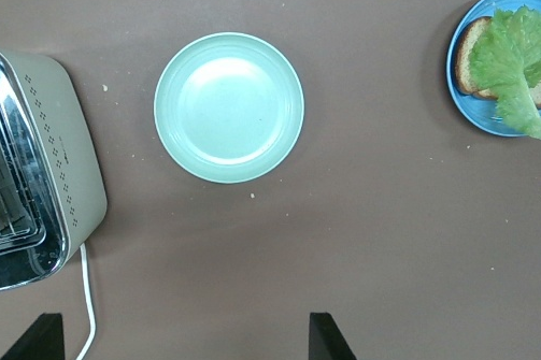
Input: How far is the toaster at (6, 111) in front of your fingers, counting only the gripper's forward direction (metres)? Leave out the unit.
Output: 0.239
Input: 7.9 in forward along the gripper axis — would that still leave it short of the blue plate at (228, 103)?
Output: yes
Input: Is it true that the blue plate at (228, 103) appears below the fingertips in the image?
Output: no
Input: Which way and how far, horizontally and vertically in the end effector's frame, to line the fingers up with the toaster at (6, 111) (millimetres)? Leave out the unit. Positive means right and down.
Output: [-187, -93]
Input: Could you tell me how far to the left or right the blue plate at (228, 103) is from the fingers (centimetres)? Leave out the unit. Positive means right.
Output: +2.9
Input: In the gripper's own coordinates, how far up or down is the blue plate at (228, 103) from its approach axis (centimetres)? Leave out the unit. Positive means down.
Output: -10.9
